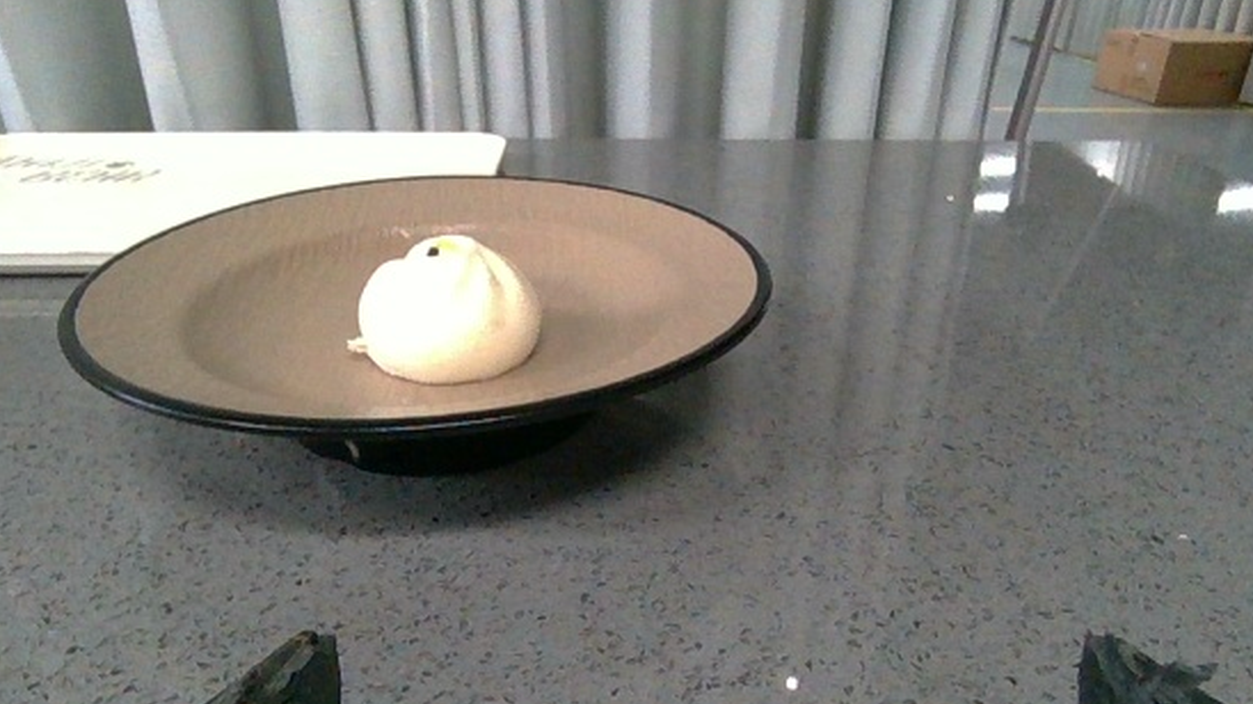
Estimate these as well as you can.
Operator: Is the bun to the left or right of the plate seen at (184, 309) in the image?
Robot: Right.
Operator: Looking at the gripper camera image, is the bun wider than 130 millimeters? True or false?
Robot: False.
